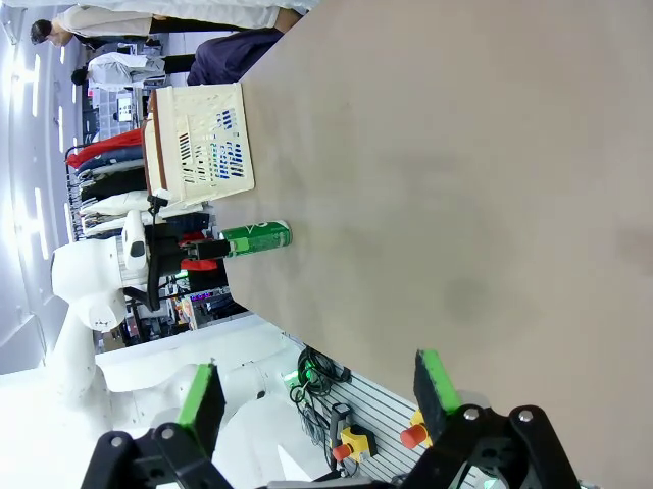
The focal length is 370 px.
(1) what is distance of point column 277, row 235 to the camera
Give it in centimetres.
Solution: 66.8 cm
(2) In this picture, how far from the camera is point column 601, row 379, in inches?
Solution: 9.5 in
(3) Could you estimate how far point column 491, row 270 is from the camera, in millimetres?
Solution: 335 mm
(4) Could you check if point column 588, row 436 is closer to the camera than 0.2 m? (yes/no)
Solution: No
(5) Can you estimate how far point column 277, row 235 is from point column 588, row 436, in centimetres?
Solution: 57.3 cm
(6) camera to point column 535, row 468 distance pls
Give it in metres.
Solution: 0.073 m
